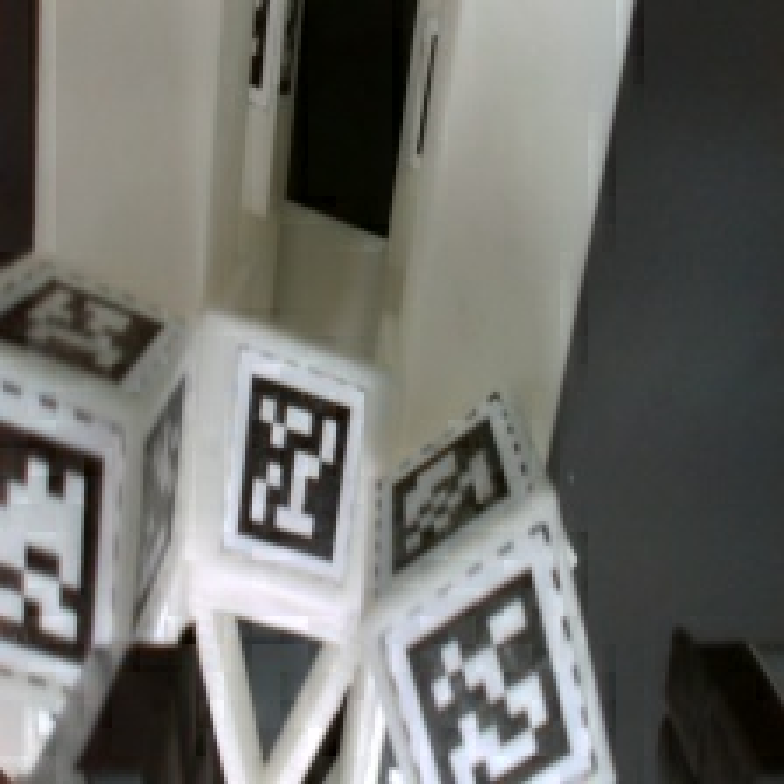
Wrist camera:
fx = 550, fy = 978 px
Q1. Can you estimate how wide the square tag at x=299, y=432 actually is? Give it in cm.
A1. 2.4

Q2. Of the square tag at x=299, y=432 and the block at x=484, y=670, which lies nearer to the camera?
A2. block

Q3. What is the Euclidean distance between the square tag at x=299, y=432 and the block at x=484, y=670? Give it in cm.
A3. 4.6

